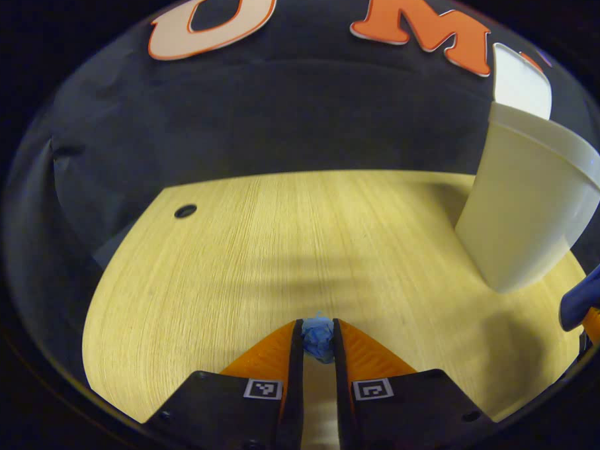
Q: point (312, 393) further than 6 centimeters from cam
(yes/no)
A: Yes
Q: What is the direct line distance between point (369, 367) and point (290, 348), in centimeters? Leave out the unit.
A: 3.9
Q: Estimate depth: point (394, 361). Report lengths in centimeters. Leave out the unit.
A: 6.7
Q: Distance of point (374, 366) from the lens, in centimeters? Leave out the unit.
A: 6.6
